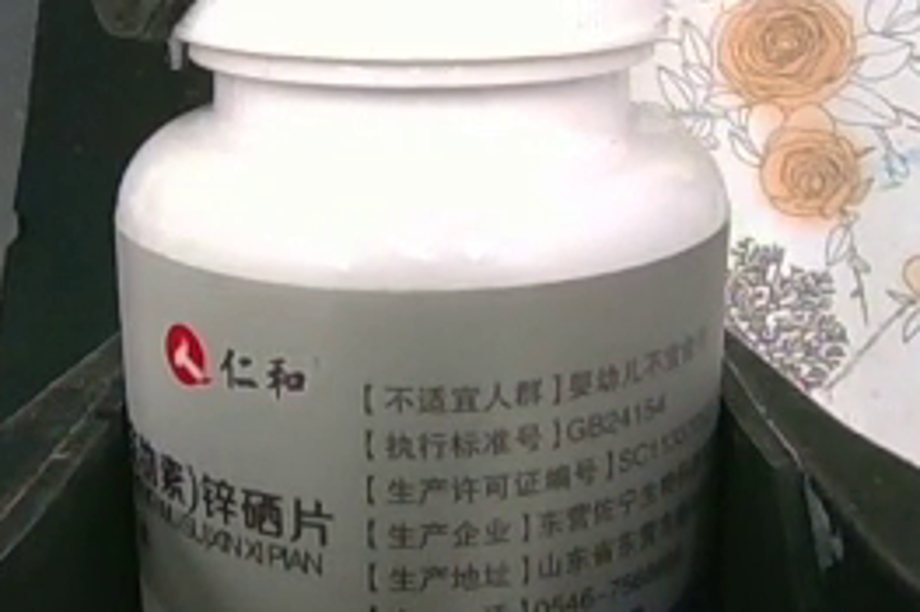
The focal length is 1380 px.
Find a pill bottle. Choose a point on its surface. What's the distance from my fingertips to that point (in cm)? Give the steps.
Where the fingertips would meet: pixel (432, 346), depth ~ 14.9 cm
Pill bottle: pixel (425, 260), depth ~ 9.3 cm
Forward = object depth - fingertip depth = 9.3 - 14.9 = -5.6 cm
Right of the fingertips ~ 0.0 cm
Down from the fingertips ~ -1.3 cm
Distance = sqrt(forward**2 + right**2 + down**2) = sqrt((-5.6)**2 + 0.0**2 + (-1.3)**2) = 5.7 cm
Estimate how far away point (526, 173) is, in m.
0.10
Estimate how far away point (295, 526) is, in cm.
9.8
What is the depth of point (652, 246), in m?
0.10
